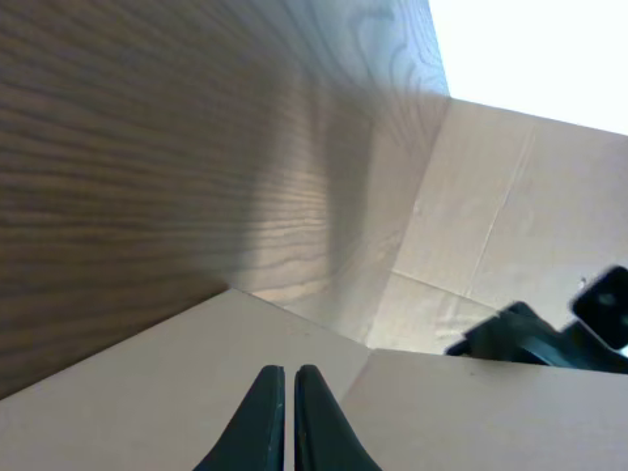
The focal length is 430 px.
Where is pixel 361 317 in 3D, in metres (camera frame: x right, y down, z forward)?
(0.093, 0.163, 0.854)

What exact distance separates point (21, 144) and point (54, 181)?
17 mm

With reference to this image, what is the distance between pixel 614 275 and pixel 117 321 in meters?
0.288

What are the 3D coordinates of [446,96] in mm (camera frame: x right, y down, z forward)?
(268, -283, 881)

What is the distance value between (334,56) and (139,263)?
0.683 ft

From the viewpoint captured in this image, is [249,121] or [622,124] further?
[622,124]

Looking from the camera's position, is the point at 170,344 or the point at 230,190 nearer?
the point at 170,344

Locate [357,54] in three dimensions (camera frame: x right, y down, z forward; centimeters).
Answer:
(3.5, -14.7, 34.7)

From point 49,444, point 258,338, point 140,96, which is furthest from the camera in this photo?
point 258,338

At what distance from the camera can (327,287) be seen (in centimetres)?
52.3

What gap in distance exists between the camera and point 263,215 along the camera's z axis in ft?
0.950

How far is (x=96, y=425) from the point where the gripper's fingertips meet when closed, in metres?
0.085

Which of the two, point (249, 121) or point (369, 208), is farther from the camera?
point (369, 208)

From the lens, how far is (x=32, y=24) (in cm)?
11.2

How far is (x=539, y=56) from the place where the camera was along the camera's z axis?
24.48 inches

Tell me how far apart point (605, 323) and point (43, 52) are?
1.024ft

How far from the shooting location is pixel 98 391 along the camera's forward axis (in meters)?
0.155

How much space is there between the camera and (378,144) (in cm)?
51.2

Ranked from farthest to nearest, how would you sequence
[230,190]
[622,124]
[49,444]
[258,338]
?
[622,124]
[230,190]
[258,338]
[49,444]

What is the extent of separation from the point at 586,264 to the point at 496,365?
811 millimetres

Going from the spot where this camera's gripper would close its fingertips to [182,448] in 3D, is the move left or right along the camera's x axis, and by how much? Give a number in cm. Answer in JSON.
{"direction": "left", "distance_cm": 3.6}

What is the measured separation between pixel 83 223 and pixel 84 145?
2.9 centimetres

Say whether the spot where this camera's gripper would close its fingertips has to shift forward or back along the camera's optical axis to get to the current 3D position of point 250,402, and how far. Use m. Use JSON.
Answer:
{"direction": "back", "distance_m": 0.022}

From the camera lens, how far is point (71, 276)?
0.154 metres

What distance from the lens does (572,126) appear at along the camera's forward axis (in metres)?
0.879

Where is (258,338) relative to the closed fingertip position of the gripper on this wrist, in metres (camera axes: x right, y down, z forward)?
(-0.022, 0.019, 0.121)

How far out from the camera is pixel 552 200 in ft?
2.947
